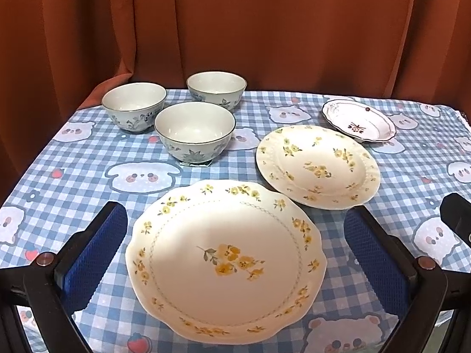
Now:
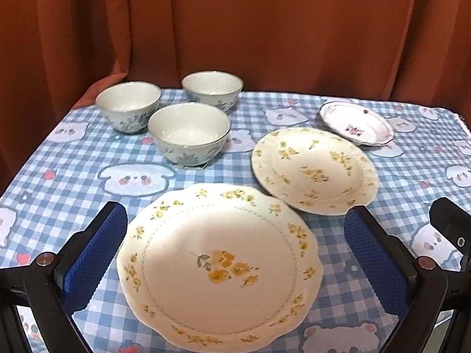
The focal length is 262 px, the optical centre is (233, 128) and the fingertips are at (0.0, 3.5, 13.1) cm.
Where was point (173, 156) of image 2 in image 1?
[179, 153]
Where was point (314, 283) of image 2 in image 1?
[318, 275]
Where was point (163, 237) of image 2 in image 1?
[170, 232]
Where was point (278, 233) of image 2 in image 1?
[283, 227]
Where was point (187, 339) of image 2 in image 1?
[195, 330]
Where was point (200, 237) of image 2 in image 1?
[206, 232]
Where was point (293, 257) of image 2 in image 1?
[297, 251]
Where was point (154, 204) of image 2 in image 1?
[161, 201]
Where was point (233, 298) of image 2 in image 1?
[239, 290]
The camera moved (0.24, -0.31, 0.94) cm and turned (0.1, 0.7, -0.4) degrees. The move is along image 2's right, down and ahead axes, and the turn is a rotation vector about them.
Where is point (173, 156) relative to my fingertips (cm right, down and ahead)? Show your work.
Match in image 1: (179, 153)
Lens distortion: small
With the camera's turn undone = (179, 153) rotated by (-0.1, -0.7, 0.4) degrees = (175, 153)
Disparity in y = 153 − 156 = -3 px, too small to triangulate
Depth ≈ 36.2 cm
Right of the camera ≈ -8.5 cm
Down from the camera ≈ 3.8 cm
From the fingertips = (right, down, depth) − fingertips = (-8.5, 3.8, 36.2) − (0.0, 3.5, 13.1) = (-8.5, 0.3, 23.1) cm
Between the fingers? no
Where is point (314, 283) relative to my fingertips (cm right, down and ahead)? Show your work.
Match in image 1: (318, 275)
Lens distortion: too large to triangulate
Depth ≈ 22.3 cm
Right of the camera ≈ 8.2 cm
Down from the camera ≈ 15.7 cm
From the fingertips = (right, down, depth) − fingertips = (8.2, 15.7, 22.3) − (0.0, 3.5, 13.1) = (8.2, 12.2, 9.2) cm
Between the fingers? no
